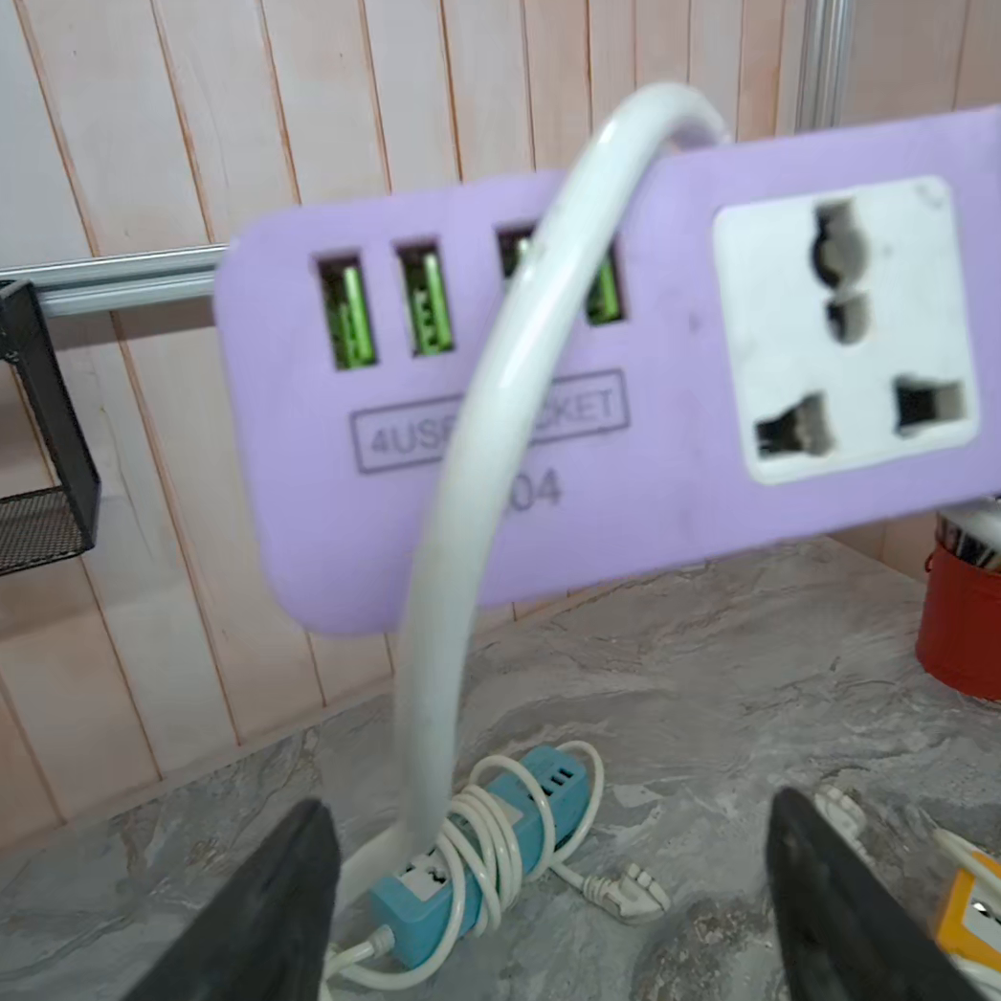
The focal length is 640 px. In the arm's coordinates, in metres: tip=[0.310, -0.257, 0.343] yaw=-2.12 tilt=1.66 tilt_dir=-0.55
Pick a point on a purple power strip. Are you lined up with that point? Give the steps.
Purple power strip: at (641, 385)
Where the gripper would land if lowered straight down: (550, 819)
Gap right in the picture ≈ 0.016 m
Gap up in the picture ≈ 0.009 m
Picture right, in the arm's axes = (cos(yaw), sin(yaw)) = (cos(-2.12), sin(-2.12)) = (-0.522, -0.853)
Picture up, in the arm's axes = (-sin(yaw), cos(yaw)) = (0.853, -0.522)
Move = gap right × picture right + gap up × picture up = 0.016 × (-0.522, -0.853) + 0.009 × (0.853, -0.522) = (-0.001, -0.018) m
Target = tip + move = (0.310, -0.257) + (-0.001, -0.018) = (0.309, -0.275) m
Distance to move = √((-0.001)² + (-0.018)²) = 0.018 m
Lined up (within 0.02 m)? 0.018 < 0.02, so yes
